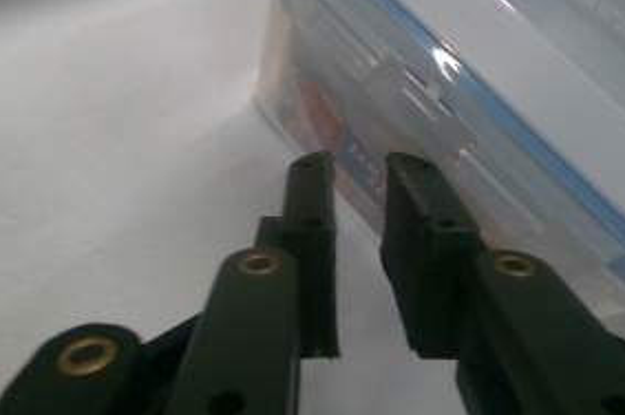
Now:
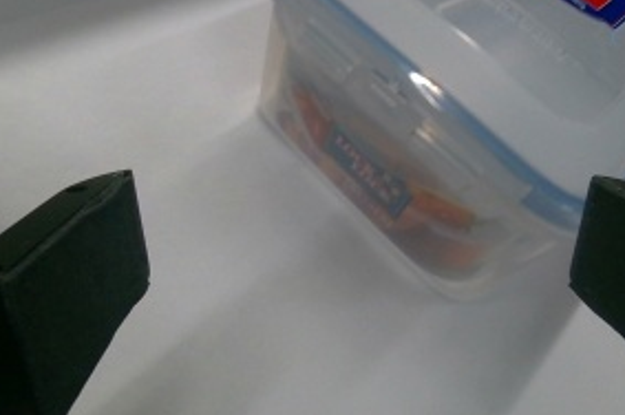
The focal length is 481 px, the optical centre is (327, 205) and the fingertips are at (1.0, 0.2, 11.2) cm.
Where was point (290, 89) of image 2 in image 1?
[294, 79]
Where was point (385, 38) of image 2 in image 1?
[422, 22]
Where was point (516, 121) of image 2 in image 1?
[597, 145]
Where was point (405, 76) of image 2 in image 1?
[448, 76]
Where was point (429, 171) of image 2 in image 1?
[476, 206]
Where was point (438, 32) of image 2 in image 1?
[490, 11]
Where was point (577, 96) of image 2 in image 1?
out of view
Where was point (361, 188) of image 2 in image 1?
[378, 208]
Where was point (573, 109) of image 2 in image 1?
out of view
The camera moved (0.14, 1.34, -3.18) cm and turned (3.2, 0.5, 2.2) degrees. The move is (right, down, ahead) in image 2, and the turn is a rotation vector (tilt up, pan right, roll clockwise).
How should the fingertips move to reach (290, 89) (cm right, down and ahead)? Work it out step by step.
In image 1: (294, 79)
Lens distortion: small
With the camera's turn undone = (294, 79) rotated by (-3.2, -0.5, -2.2) degrees = (286, 109)
Disparity in y = 109 − 89 = 20 px
Pixels from centre = 109 − 205 = -96 px
Depth = (focal length × move down − pixels from centre × move ahead) / disparity = (481 × 1.34 − (-96) × (-3.18)) / 20 = (644.54 − 305.28) / 20 = 339.26 / 20 = 17.0 cm
Right of the camera = (x − centre x) × depth / focal length = (290 − 327) × 17.0 / 481 = -1.3 cm
Down from the camera = (y − centre y) × depth / focal length = (89 − 205) × 17.0 / 481 = -4.1 cm
From the fingertips = (right, down, depth) − fingertips = (-1.3, -4.1, 17.0) − (1.0, 0.2, 11.2) = (-2.3, -4.3, 5.8) cm
Between the fingers? no
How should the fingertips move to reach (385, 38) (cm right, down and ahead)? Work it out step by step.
In image 1: (422, 22)
Lens distortion: small
With the camera's turn undone = (422, 22) rotated by (-3.2, -0.5, -2.2) degrees = (409, 49)
Disparity in x = 409 − 385 = 24 px
Pixels from centre = 409 − 327 = 82 px
Depth = (focal length × move right − pixels from centre × move ahead) / disparity = (481 × 0.14 − 82 × (-3.18)) / 24 = (67.34 − (-260.76)) / 24 = 328.1 / 24 = 13.7 cm
Right of the camera = (x − centre x) × depth / focal length = (385 − 327) × 13.7 / 481 = 1.7 cm
Down from the camera = (y − centre y) × depth / focal length = (38 − 205) × 13.7 / 481 = -4.8 cm
From the fingertips = (right, down, depth) − fingertips = (1.7, -4.8, 13.7) − (1.0, 0.2, 11.2) = (0.7, -5.0, 2.5) cm
Between the fingers? no
